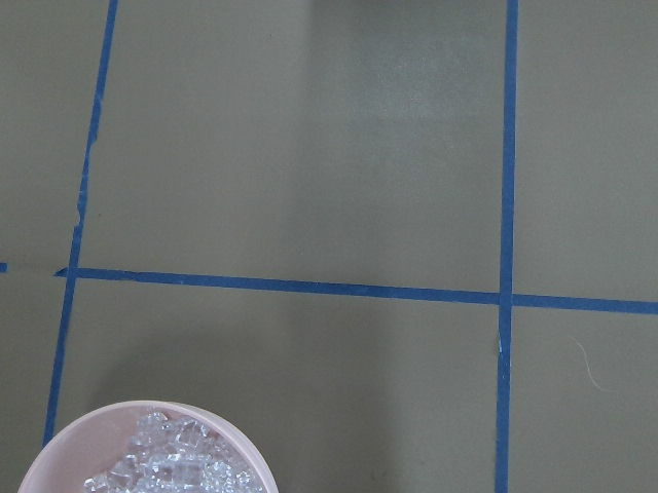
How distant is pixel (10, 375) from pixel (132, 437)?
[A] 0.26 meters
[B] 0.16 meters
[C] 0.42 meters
[B] 0.16 meters
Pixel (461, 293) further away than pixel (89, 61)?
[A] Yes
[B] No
[B] No
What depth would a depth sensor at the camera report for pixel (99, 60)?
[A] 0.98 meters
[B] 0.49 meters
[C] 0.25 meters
[B] 0.49 meters
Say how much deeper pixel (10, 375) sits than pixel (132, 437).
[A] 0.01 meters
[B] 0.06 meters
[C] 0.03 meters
[B] 0.06 meters
